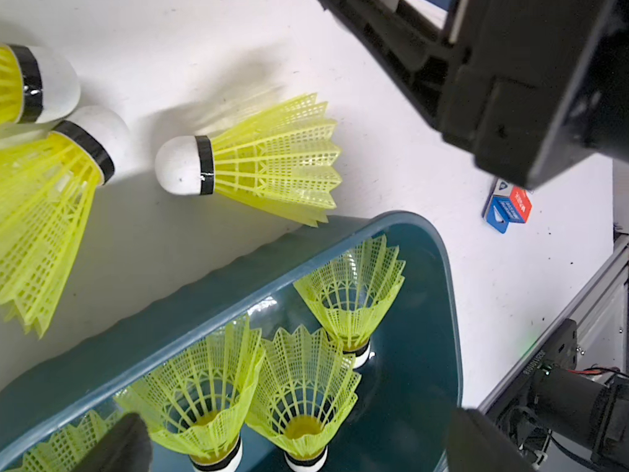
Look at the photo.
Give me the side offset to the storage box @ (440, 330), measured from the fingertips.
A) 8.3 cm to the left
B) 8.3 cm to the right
B) 8.3 cm to the right
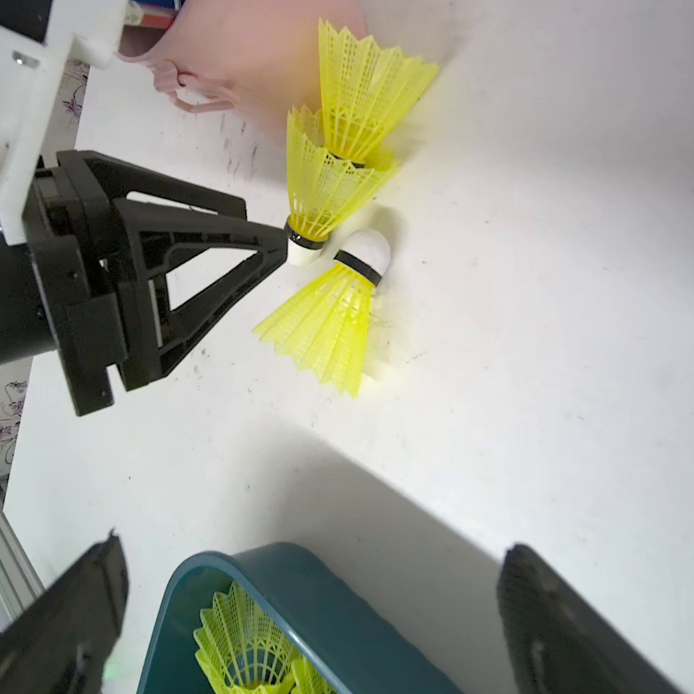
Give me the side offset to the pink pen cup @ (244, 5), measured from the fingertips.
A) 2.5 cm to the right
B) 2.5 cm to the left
B) 2.5 cm to the left
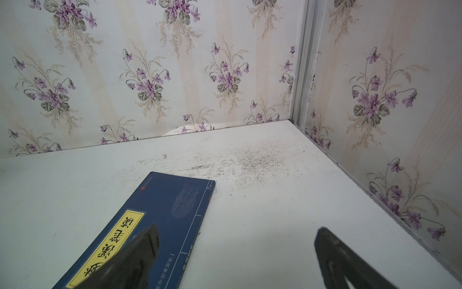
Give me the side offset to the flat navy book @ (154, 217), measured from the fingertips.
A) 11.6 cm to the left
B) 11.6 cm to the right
A) 11.6 cm to the left
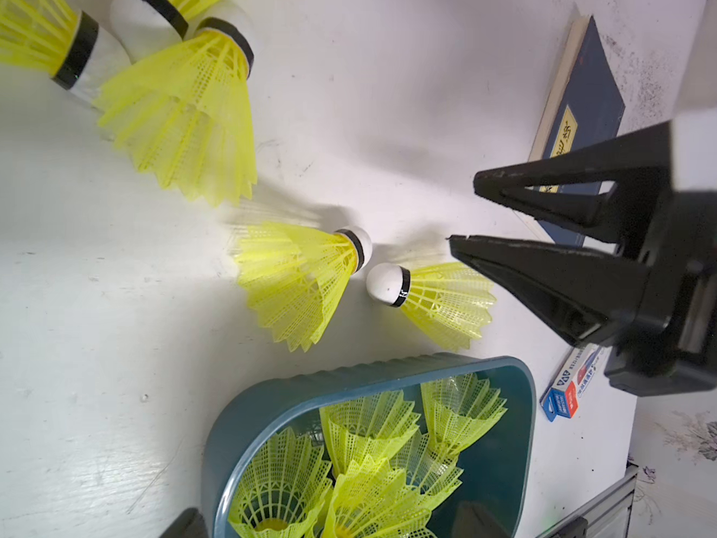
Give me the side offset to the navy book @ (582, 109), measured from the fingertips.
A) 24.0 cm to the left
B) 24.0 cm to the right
B) 24.0 cm to the right
